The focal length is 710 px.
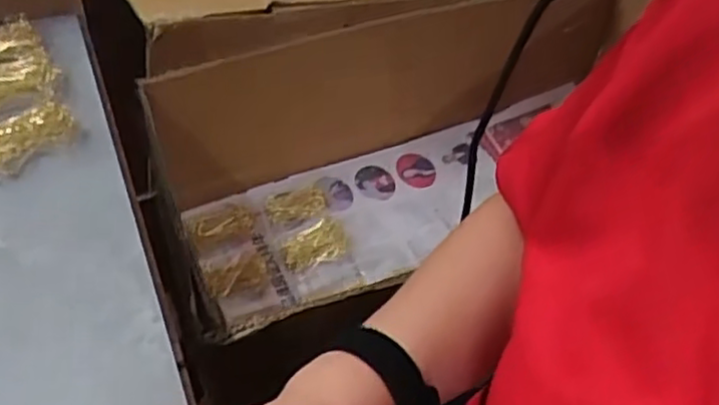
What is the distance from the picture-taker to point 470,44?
34.87 inches

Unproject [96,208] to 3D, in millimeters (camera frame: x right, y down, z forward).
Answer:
(-180, 4, 487)

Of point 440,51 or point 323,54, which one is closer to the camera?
point 323,54

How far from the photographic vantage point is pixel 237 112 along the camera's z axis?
78.9 cm

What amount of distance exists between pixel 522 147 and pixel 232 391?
10.44 inches

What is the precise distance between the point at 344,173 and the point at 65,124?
0.42 meters

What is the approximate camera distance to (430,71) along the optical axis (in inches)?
35.04

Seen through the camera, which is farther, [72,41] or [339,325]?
[72,41]

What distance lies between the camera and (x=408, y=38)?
0.83m

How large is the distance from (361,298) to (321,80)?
1.175ft

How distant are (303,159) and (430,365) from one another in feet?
1.79

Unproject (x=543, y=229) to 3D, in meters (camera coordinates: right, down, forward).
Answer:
(0.079, 0.011, 0.308)

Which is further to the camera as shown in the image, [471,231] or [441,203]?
[441,203]

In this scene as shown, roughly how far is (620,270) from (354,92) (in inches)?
24.34

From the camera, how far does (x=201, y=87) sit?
739 millimetres

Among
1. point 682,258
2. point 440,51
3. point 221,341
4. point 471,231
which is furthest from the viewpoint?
point 440,51

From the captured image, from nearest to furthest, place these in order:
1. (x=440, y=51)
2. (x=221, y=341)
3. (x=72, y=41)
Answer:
(x=221, y=341), (x=72, y=41), (x=440, y=51)

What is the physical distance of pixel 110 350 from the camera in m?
0.41

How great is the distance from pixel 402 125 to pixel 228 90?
0.26 m

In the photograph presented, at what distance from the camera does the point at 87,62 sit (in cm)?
63.7

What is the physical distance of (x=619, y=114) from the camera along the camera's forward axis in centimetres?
27.2

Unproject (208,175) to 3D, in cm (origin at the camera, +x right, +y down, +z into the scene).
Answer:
(-17.7, -3.1, 83.3)

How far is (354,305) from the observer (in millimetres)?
528
